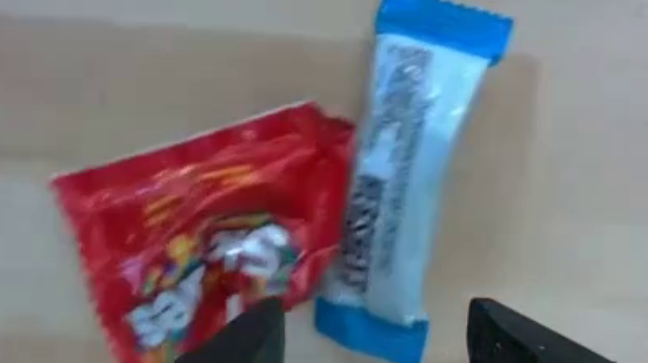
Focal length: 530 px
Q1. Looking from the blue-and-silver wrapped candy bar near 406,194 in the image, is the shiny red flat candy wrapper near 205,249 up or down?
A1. down

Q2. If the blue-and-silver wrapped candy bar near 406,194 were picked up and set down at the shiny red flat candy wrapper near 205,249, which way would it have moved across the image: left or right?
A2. left

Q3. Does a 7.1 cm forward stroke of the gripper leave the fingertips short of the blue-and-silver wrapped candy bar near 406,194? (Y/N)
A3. N

